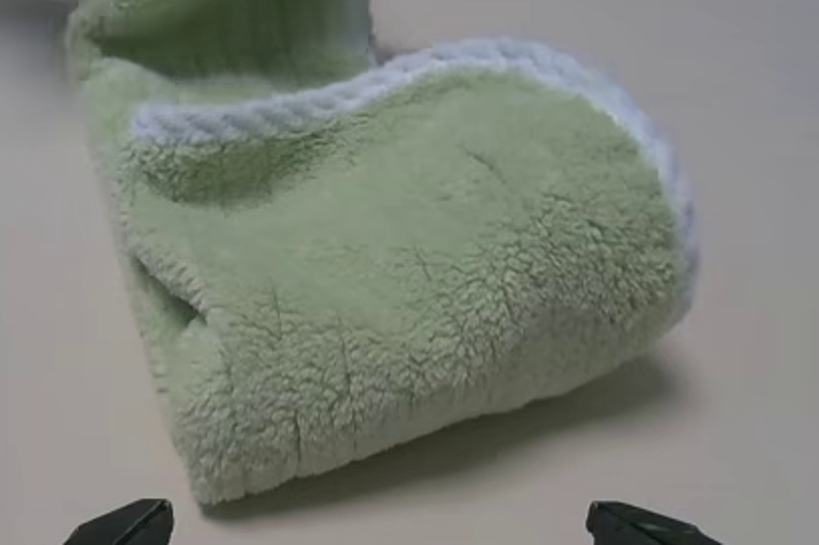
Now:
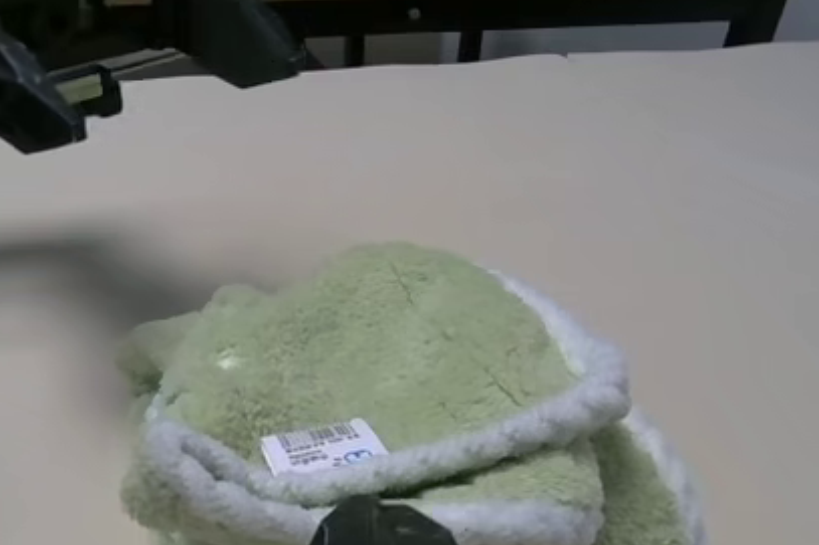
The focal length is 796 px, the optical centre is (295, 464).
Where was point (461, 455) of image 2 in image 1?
moved
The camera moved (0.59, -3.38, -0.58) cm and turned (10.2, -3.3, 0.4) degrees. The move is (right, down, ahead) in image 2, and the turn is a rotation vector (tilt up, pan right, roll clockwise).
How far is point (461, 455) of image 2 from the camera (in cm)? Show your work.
Same point in image 1: it moved, so can't triangulate
Estimated depth ≈ 18.0 cm
